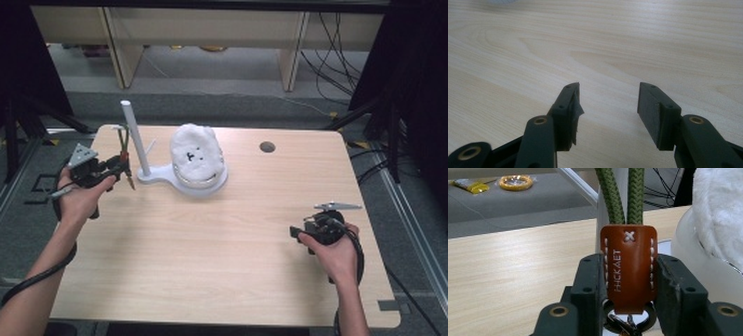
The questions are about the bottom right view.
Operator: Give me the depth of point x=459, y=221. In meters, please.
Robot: roughly 1.571 m
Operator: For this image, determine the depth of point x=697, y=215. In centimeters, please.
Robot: roughly 19.0 cm
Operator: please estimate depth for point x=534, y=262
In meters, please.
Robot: roughly 0.312 m
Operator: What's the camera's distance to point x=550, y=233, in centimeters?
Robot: roughly 37.1 cm
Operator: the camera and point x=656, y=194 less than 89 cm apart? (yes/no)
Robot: no
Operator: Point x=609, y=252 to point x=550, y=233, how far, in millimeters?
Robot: roughly 283 mm
